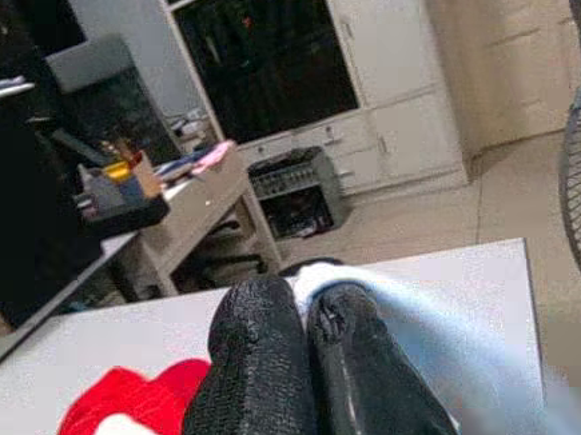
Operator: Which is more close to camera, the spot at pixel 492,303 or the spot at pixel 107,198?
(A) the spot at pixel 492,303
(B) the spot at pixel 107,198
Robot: (A)
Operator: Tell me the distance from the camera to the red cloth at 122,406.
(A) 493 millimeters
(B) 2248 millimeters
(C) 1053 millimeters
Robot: (A)
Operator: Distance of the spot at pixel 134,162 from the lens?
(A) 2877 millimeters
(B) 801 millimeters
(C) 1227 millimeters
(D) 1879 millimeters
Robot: (C)
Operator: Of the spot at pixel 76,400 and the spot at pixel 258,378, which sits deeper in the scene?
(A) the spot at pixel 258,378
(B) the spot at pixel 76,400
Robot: (B)
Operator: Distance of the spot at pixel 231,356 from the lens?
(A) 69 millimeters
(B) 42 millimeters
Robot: (A)
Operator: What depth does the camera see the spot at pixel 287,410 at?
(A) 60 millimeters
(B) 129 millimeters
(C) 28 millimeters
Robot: (A)
